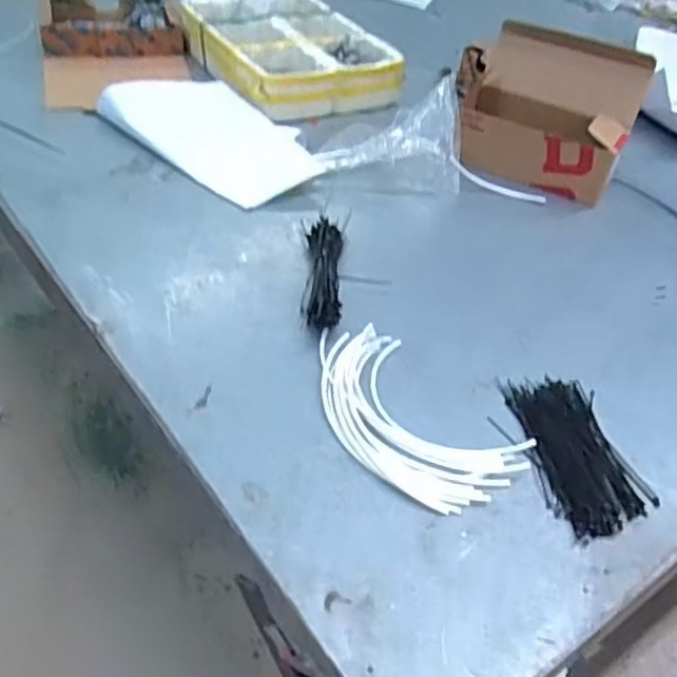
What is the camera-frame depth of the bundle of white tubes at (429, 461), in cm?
64.3
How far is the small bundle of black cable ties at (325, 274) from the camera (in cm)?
77.0
